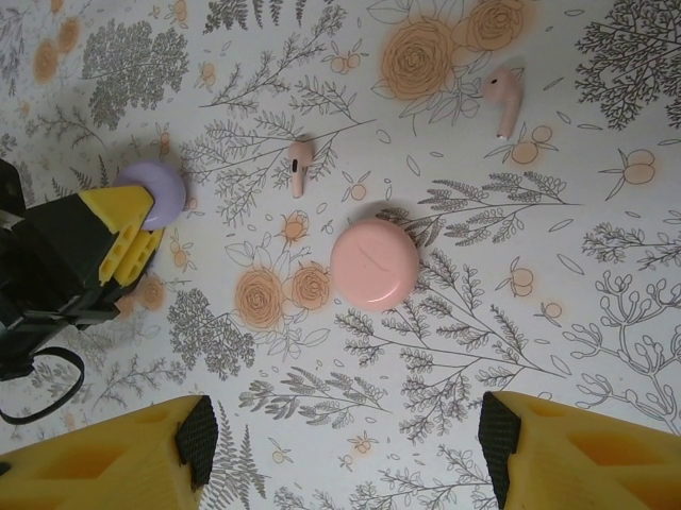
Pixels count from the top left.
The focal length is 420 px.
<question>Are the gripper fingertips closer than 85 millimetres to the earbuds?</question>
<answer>no</answer>
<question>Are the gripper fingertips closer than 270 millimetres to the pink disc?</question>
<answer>yes</answer>
